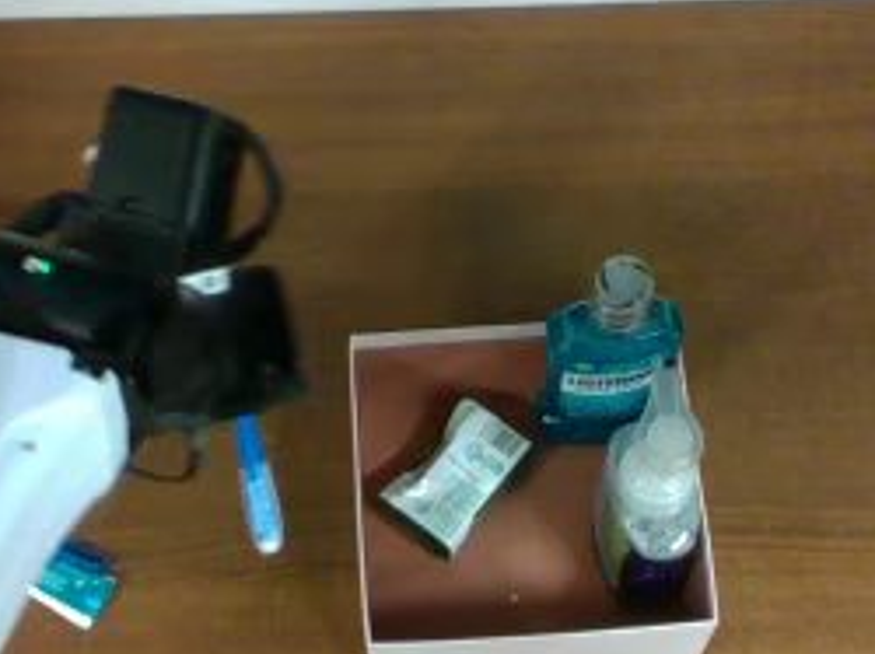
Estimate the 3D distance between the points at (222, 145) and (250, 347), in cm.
12.3
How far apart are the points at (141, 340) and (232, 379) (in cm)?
17.5
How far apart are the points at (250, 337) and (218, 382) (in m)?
0.038
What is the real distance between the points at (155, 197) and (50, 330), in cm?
9.2
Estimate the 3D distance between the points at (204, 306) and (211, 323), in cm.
1.1
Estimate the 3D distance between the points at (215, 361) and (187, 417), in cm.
6.1
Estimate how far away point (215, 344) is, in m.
0.688
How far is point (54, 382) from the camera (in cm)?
53.5
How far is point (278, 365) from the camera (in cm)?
73.8
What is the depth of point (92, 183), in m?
0.619
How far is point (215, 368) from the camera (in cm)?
69.4
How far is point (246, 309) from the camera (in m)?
0.740
